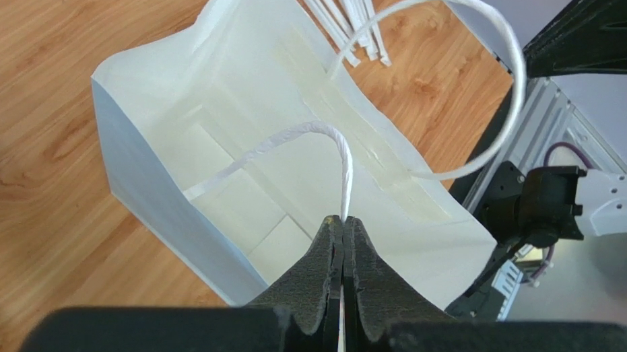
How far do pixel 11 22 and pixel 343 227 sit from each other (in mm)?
456

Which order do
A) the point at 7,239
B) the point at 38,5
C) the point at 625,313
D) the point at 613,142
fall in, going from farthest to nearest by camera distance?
the point at 613,142 > the point at 625,313 > the point at 38,5 > the point at 7,239

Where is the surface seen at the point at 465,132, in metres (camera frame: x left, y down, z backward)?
(-0.226, -0.065, -0.633)

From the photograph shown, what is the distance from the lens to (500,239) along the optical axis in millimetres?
564

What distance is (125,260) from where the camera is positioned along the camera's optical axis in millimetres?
424

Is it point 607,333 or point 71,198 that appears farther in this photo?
point 71,198

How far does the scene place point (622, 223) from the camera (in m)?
0.437

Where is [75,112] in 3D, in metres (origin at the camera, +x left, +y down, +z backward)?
(0.229, -0.062, -0.437)

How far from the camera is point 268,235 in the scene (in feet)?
1.517

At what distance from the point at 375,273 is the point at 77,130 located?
0.422 meters

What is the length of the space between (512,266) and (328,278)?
1.934 feet

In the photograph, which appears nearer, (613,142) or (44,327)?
(44,327)

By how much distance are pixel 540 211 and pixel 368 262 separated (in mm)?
453

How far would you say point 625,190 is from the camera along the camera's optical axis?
42.9 centimetres

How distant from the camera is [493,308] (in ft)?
1.867

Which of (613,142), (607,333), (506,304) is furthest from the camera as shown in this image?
(613,142)

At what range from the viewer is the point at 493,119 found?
666 millimetres

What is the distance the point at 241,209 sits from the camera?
458mm

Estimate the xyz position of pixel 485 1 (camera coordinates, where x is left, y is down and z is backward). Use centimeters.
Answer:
(-28.4, -28.9, -69.7)

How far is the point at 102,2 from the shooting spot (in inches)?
18.59

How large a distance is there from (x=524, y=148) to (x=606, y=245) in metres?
0.219

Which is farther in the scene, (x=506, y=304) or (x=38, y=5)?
(x=506, y=304)

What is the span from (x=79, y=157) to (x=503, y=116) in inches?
23.25
